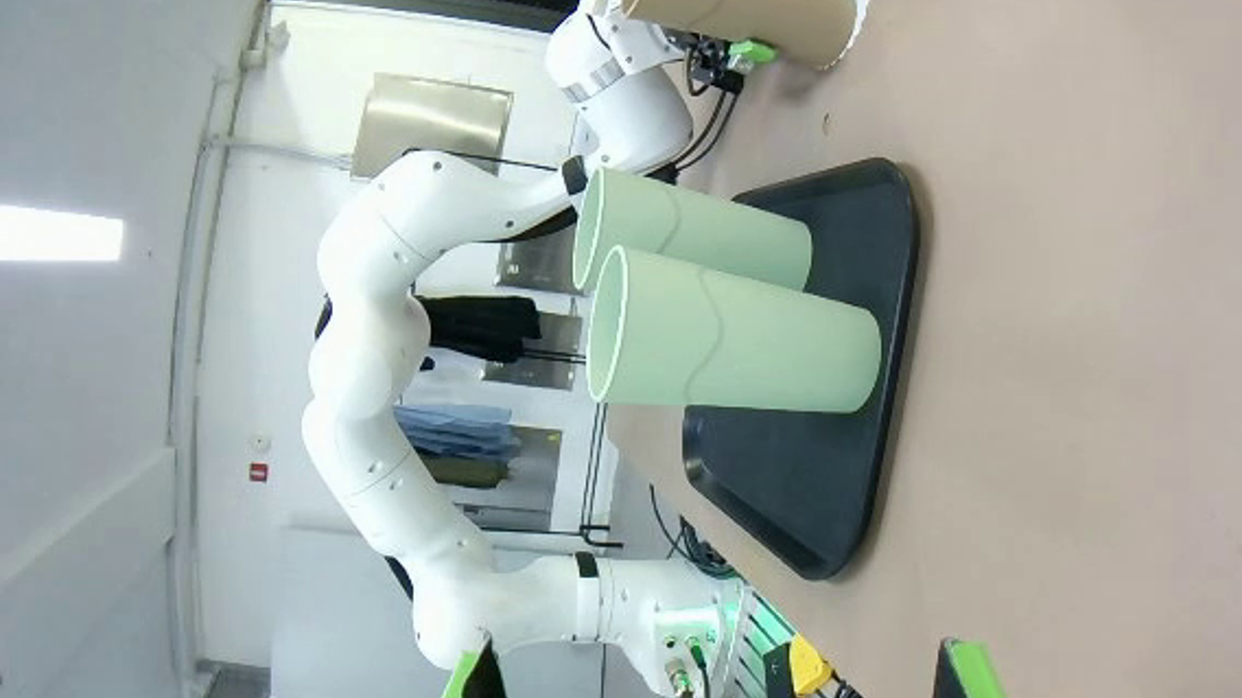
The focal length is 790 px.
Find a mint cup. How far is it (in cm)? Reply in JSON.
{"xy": [635, 213], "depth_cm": 49.0}
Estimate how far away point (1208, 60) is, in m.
0.237
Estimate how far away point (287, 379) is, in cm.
395.0
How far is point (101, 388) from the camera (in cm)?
272.1
